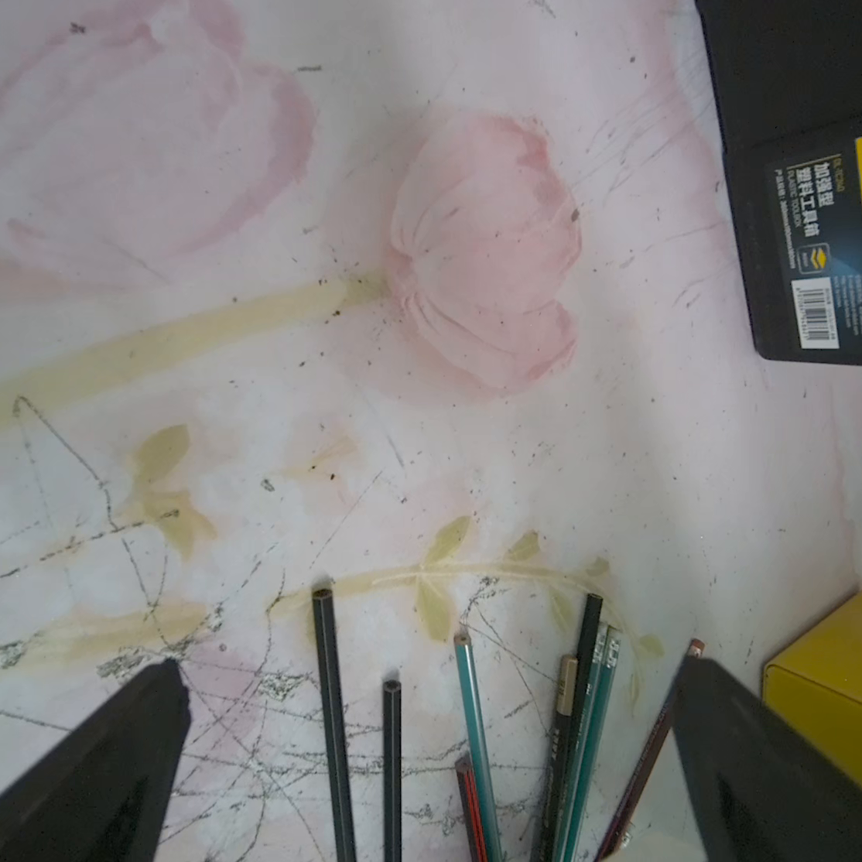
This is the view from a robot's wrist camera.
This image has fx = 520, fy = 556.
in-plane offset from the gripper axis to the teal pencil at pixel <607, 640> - right: 0.095m / down: 0.145m
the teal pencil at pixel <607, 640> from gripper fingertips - 0.218m
